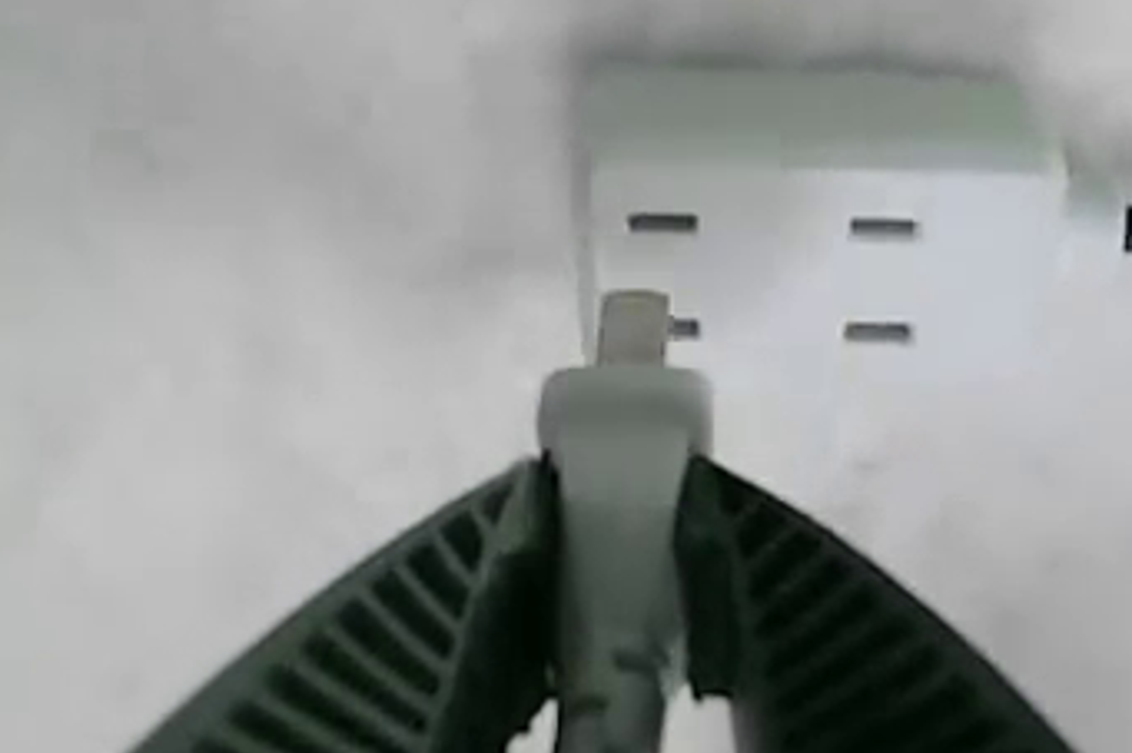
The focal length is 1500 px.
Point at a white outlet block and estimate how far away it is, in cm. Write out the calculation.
Pixel: (841, 227)
Edges: (585, 237), (1073, 237)
Size in the image = 1073 - 585 = 488 px
Real size ≈ 5.1 cm
Distance from the camera = focal length * real size / size in the image = 1500 * 5.1 / 488 = 15.7 cm
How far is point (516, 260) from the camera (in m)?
0.176
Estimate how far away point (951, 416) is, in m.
0.177
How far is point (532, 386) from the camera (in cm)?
18.4
